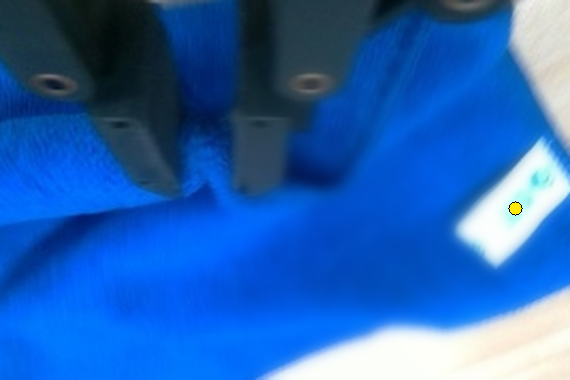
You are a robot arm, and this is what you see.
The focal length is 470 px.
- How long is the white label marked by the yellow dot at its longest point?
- 3.4 cm.
